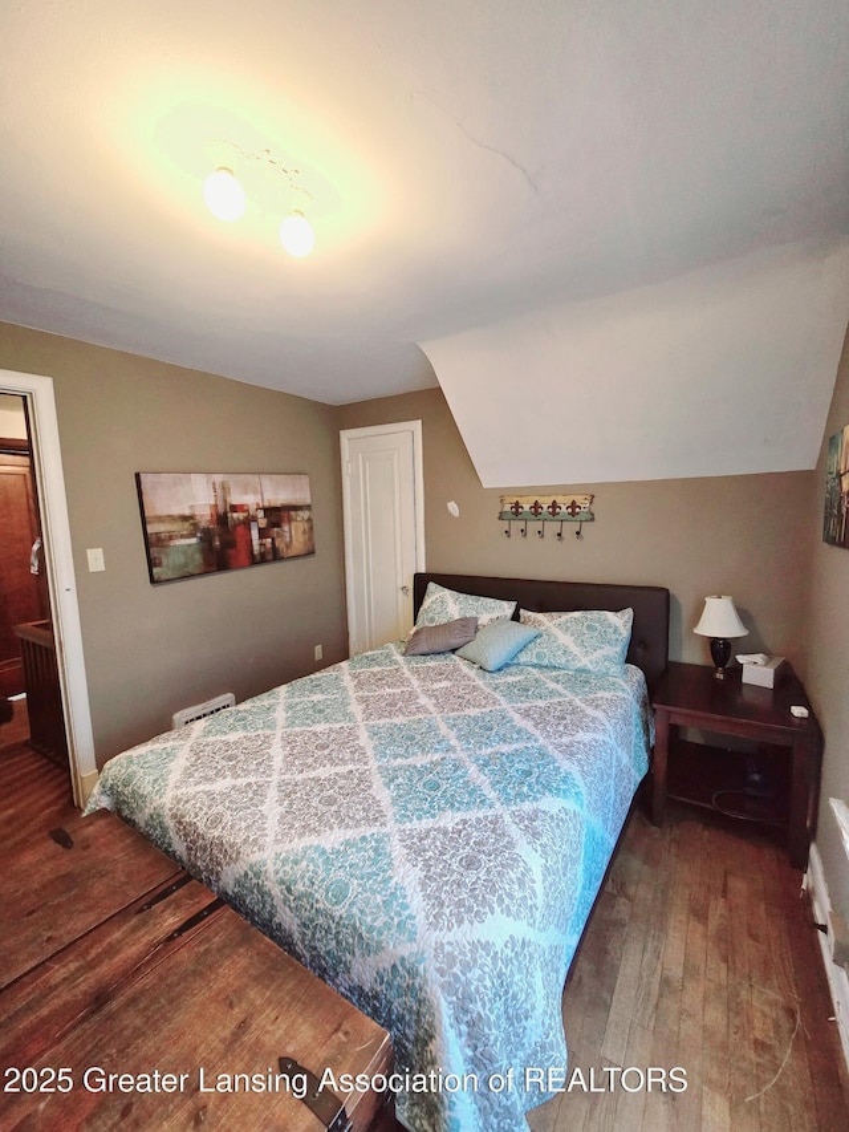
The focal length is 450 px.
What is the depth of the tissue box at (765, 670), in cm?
218.8
